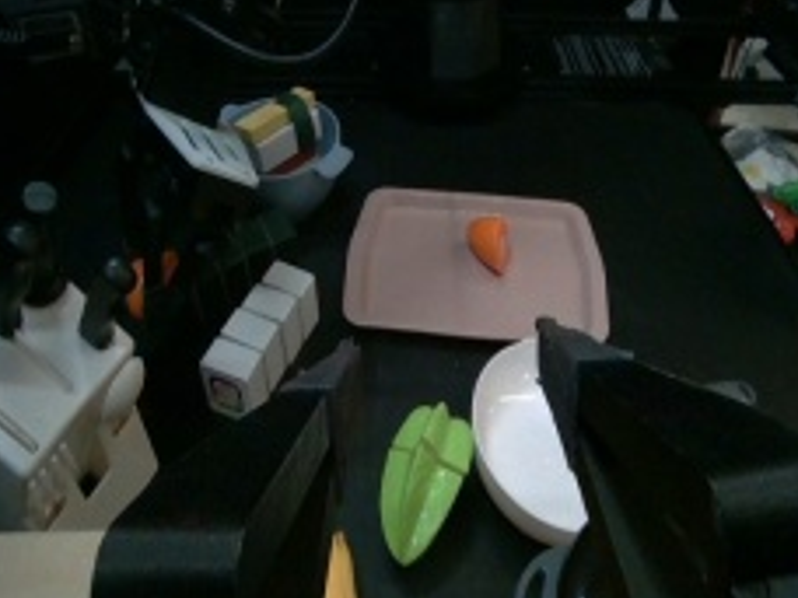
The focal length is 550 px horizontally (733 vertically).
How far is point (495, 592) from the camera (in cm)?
33.9
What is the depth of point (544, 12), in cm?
89.2
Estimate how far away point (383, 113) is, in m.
0.70
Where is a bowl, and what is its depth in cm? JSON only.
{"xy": [533, 414], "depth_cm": 41.1}
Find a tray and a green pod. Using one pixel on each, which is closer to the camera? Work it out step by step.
Tray: pixel (411, 274), depth: about 52.0 cm
Green pod: pixel (428, 477), depth: about 34.5 cm
Compare the depths: 34.5 < 52.0
Answer: green pod
